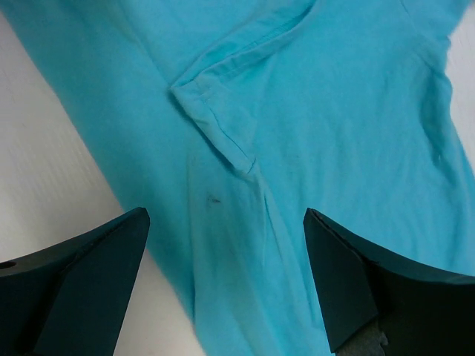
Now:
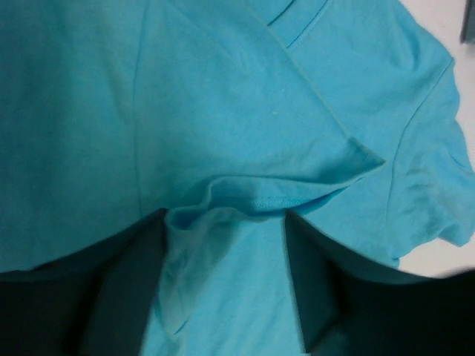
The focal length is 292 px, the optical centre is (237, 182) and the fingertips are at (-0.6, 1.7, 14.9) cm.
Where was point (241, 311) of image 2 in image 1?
[305, 150]
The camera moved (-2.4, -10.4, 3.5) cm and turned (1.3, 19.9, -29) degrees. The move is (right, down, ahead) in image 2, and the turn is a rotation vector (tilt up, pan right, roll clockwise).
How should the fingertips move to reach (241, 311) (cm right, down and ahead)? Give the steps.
Match in image 1: (305, 150)
Lens distortion: small
Without the rotation = (305, 150) rotated by (-1.3, -19.9, 29) degrees = (212, 168)
Disparity in y = 168 - 311 = -143 px
Pixels from centre = 168 - 182 = -14 px
Depth = (focal length * move down - pixels from centre * move ahead) / disparity = (292 * (-10.4) - (-14) * 3.5) / (-143) = (-3036.8 - (-49)) / (-143) = -2987.8 / (-143) = 20.9 cm
Right of the camera = (x - centre x) * depth / focal length = (241 - 237) * 20.9 / 292 = 0.3 cm
Down from the camera = (y - centre y) * depth / focal length = (311 - 182) * 20.9 / 292 = 9.2 cm
From the fingertips = (right, down, depth) - fingertips = (0.3, 9.2, 20.9) - (-0.6, 1.7, 14.9) = (0.9, 7.5, 6.0) cm
Would the fingertips close on that exact spot? no
